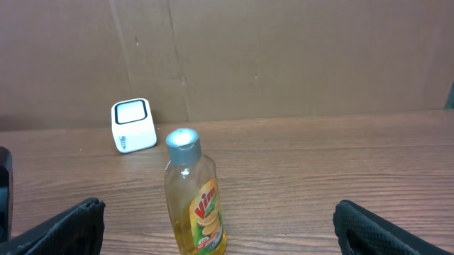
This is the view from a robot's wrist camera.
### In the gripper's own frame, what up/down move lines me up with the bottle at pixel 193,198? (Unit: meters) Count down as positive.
0.083

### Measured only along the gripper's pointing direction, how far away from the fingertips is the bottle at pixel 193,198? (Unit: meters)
0.100

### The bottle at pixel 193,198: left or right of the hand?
left

